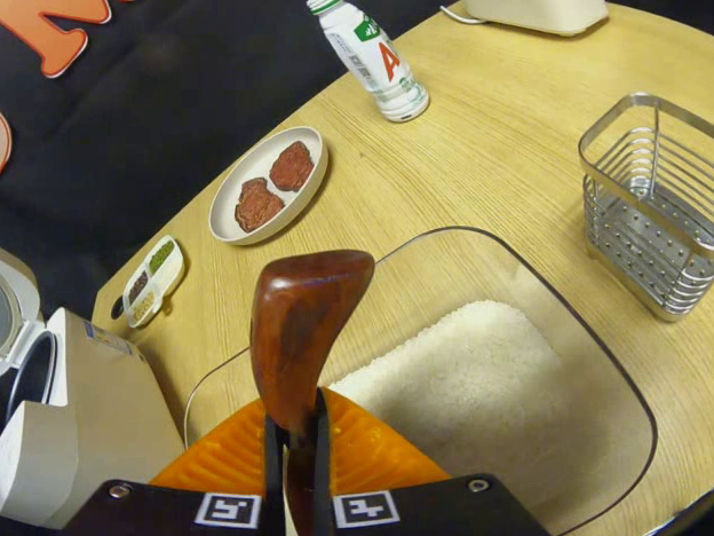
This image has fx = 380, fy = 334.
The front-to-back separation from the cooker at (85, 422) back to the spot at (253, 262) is nine inches.
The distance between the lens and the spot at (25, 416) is five inches.
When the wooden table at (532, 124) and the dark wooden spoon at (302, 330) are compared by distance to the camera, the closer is the dark wooden spoon.
